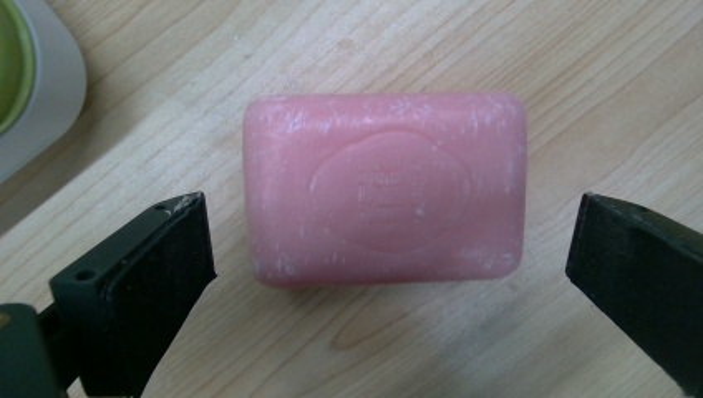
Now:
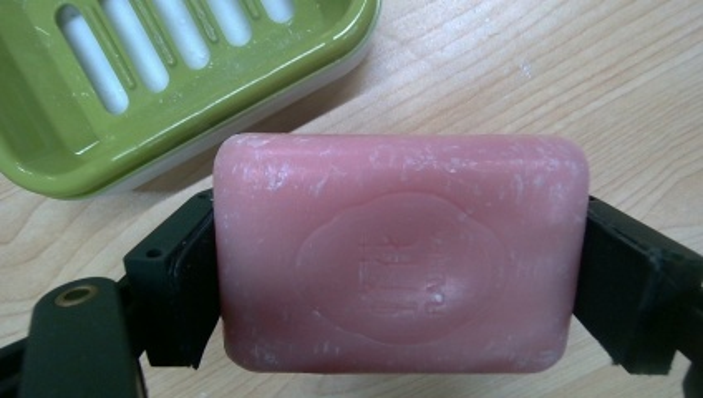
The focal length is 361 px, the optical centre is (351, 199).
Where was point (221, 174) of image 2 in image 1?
moved
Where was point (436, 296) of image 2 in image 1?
moved
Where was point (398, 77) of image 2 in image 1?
[147, 122]
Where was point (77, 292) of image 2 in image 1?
on the gripper
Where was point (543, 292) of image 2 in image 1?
moved
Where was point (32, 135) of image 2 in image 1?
out of view
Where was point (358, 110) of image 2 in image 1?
[110, 168]
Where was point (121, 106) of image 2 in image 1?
out of view
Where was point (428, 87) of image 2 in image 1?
[184, 128]
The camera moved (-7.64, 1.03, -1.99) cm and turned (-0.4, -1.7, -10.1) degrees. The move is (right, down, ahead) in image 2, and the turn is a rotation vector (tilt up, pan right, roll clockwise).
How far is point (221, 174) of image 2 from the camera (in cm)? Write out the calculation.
Same point in image 1: it moved, so can't triangulate
Depth: about 6.9 cm
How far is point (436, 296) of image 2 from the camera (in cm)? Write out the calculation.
Same point in image 1: it moved, so can't triangulate
Depth: about 7.0 cm
